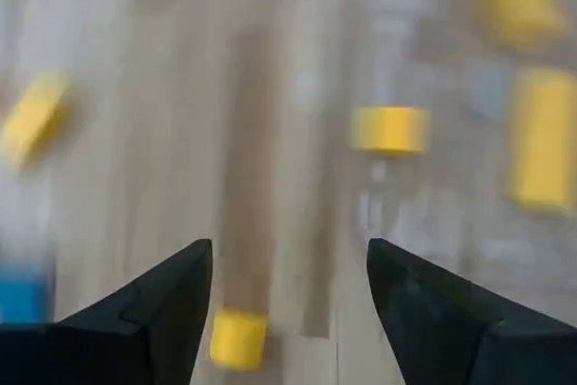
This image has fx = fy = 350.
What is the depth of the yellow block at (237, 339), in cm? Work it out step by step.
Physical size ≈ 3.9 cm
Edge pixels: (211, 336), (264, 344)
Size in the image = sqrt((264 - 211)^2 + (344 - 336)^2) = 54 px
Depth = focal length * physical size / size in the image = 350 * 3.9 / 54 = 25.3 cm
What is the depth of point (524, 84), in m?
0.253
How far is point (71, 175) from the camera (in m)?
0.276
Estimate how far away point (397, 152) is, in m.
0.246
